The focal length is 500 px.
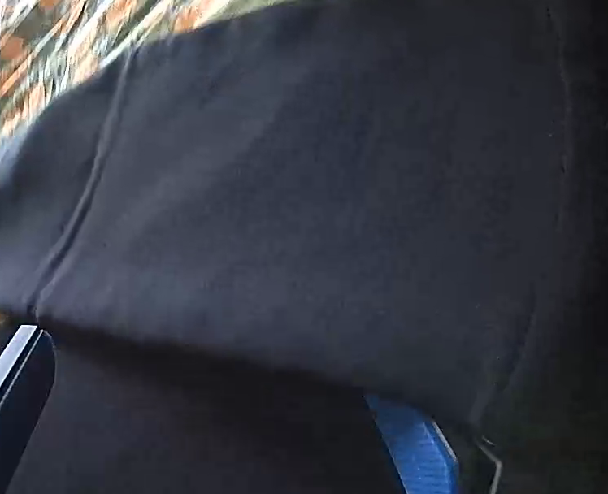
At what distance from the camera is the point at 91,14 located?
42.1 centimetres

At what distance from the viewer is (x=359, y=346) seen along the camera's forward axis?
121 mm

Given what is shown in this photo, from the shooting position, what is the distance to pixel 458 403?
0.104 meters

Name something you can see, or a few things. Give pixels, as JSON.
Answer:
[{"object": "black fabric pants", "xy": [319, 212]}]

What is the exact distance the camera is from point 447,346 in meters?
0.112

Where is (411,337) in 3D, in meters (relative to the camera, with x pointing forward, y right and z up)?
(0.117, 0.026, -0.021)

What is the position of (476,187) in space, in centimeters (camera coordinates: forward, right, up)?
(12.7, 4.6, 1.5)

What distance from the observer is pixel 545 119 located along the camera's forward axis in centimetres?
12.3

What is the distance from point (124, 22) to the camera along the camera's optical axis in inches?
14.30

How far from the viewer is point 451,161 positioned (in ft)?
0.437

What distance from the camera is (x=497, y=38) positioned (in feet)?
0.460
